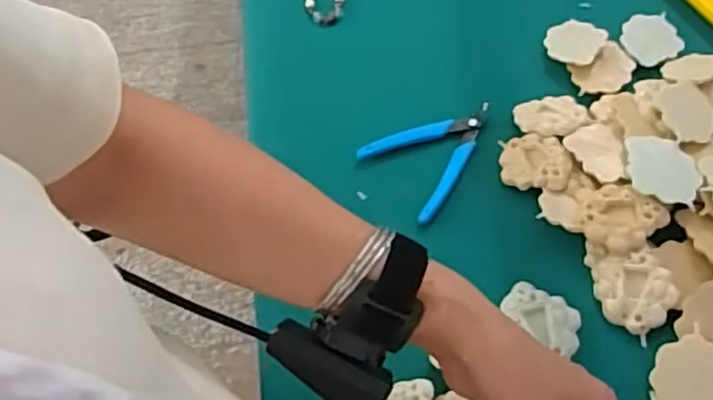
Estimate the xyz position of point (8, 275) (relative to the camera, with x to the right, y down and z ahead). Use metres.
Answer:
(-0.080, 0.017, 0.173)

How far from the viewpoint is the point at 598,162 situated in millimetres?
549

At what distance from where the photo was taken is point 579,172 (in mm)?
556

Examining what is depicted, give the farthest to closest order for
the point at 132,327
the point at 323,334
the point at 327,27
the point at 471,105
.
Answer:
the point at 327,27 → the point at 471,105 → the point at 323,334 → the point at 132,327

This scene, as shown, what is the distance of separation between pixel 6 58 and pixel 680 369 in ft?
1.456

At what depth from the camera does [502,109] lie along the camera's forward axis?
61.9 cm

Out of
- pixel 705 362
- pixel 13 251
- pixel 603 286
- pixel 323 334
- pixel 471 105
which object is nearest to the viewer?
pixel 13 251

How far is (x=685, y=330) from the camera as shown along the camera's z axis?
1.578ft

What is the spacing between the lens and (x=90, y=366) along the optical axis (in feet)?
0.592

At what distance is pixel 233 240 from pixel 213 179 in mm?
32

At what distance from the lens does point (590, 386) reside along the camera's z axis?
347 mm

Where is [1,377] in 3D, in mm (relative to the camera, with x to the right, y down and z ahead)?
(-76, 38, 163)

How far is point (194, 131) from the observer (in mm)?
350

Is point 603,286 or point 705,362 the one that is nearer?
point 705,362

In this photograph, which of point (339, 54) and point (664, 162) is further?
point (339, 54)

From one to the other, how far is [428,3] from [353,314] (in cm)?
44.2

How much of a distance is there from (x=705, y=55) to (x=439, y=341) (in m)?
0.437

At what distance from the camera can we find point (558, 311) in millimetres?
515

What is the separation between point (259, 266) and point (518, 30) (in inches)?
16.50

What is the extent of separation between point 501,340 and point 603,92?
351 millimetres

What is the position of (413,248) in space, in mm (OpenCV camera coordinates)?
(31, 25, 367)

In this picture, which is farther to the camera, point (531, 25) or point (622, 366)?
point (531, 25)

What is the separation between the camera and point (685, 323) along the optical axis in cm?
48.2
